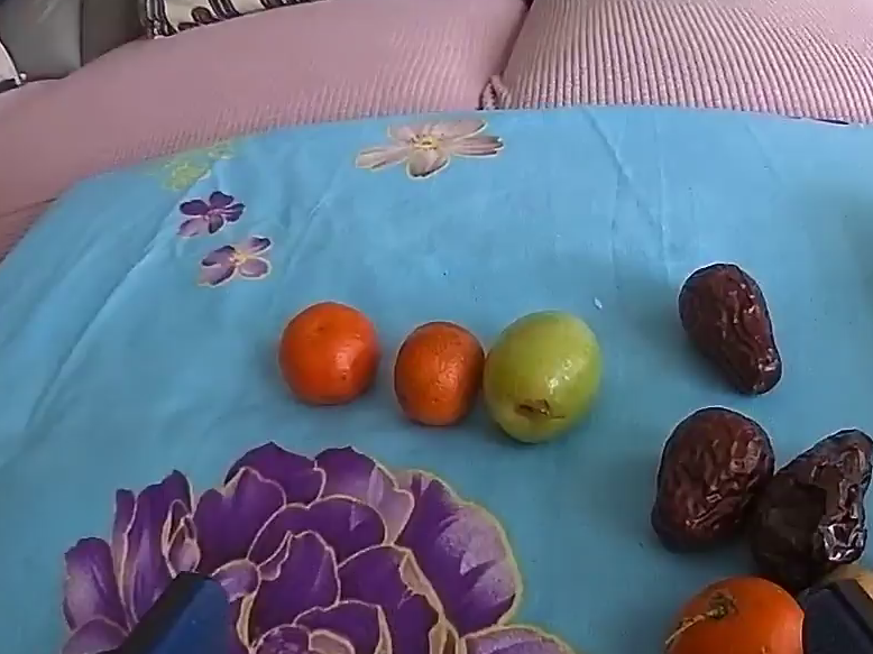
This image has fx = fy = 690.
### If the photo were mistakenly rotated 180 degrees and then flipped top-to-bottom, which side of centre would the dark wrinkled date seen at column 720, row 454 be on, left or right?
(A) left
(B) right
A

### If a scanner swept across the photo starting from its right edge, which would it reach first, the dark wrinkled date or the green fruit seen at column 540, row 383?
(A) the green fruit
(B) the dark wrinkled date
B

